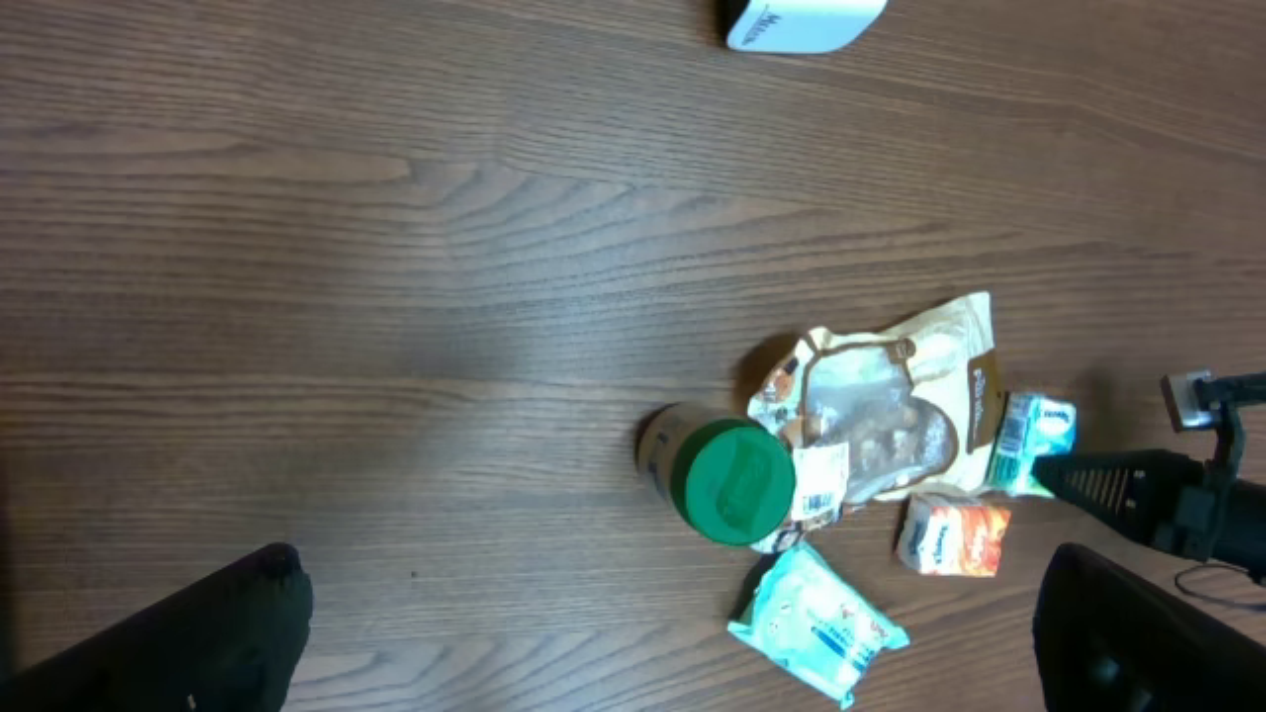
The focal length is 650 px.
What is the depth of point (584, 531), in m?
0.404
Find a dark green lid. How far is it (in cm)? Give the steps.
Location: (732, 467)
Opposite edges: (679, 455), (787, 509)
Span in pixels = √((787 - 679)² + (509 - 455)²) = 121 px
Real span ≈ 6.7 cm
Distance from the camera = focal length × real span / span in pixels = 650 × 6.7 / 121 = 36.0 cm
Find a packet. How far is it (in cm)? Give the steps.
Location: (812, 623)
Opposite edges: (784, 666), (852, 590)
Span in pixels = √((852 - 784)² + (666 - 590)²) = 102 px
Real span ≈ 7.0 cm
Distance from the camera = focal length × real span / span in pixels = 650 × 7.0 / 102 = 44.6 cm
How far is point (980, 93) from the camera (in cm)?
46.8
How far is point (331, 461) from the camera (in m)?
0.357
